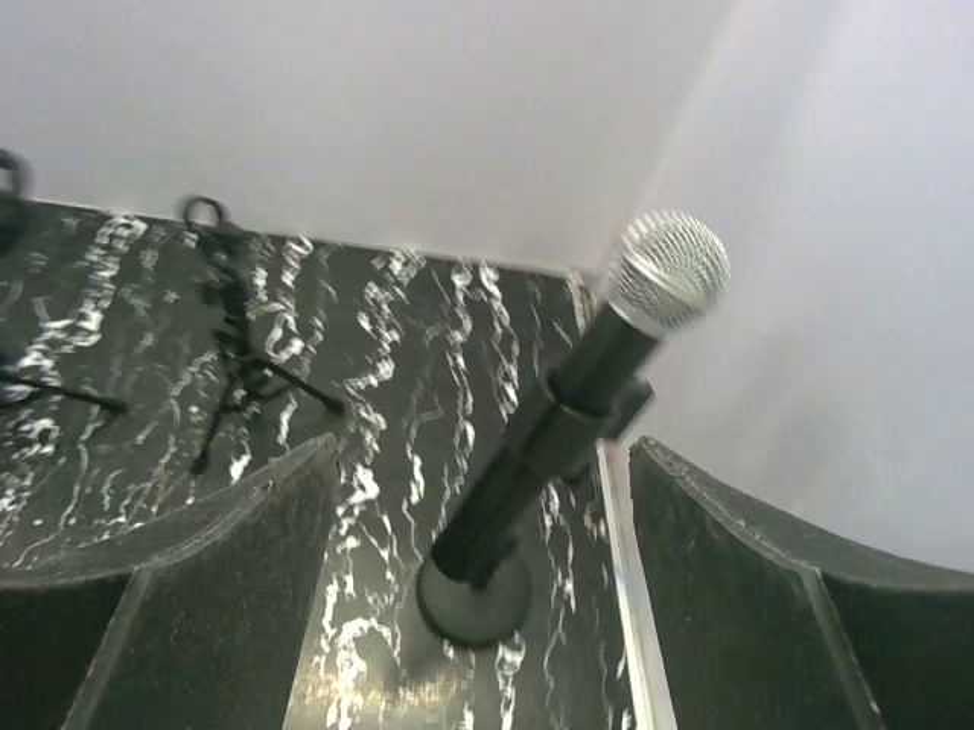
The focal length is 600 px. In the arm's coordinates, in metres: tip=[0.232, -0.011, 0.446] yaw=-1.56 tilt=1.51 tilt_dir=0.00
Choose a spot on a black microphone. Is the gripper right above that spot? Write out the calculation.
Black microphone: pixel (671, 269)
Going straight down, the gripper lands at: (388, 705)
Gap right in the image ~ 0.084 m
Gap up in the image ~ 0.108 m
Image right, in the arm's axes = (cos(yaw), sin(yaw)) = (cos(-1.56), sin(-1.56)) = (0.011, -1.000)
Image up, in the arm's axes = (-sin(yaw), cos(yaw)) = (1.000, 0.011)
Move = gap right * image right + gap up * image up = 0.084 * (0.011, -1.000) + 0.108 * (1.000, 0.011) = (0.109, -0.083) m
Goal = tip + move = (0.232, -0.011) + (0.109, -0.083) = (0.341, -0.094) m
Distance to move = sqrt(0.109**2 + (-0.083)**2) = 0.137 m
Lined up (within 0.02 m)? 0.137 >= 0.02, so no
